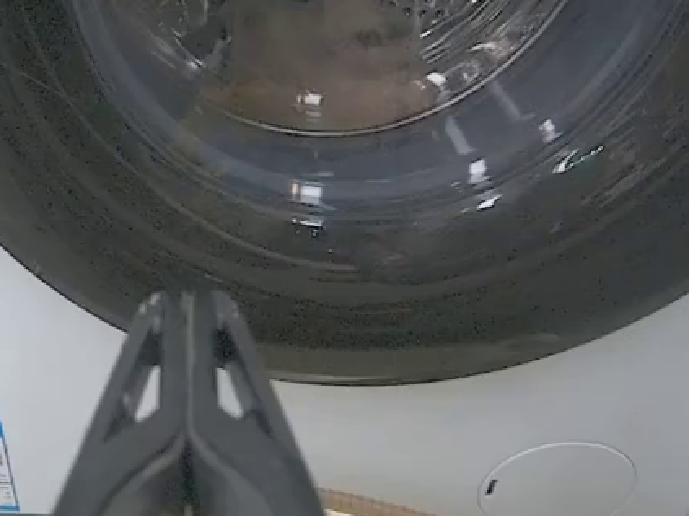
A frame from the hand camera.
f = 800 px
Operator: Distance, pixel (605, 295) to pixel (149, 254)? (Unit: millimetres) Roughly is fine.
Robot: around 255 mm
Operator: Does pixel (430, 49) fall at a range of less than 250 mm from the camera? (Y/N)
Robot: N
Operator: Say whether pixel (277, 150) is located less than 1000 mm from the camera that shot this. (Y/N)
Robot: Y
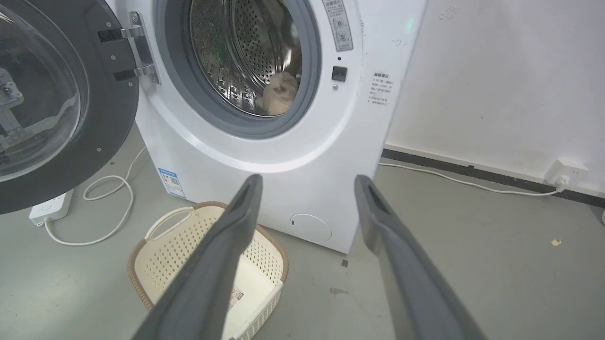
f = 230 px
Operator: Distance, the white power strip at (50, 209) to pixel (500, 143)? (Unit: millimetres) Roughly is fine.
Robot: around 1550 mm
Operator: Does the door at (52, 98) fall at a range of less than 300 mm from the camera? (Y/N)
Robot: N
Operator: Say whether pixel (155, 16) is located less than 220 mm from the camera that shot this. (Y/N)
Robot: N
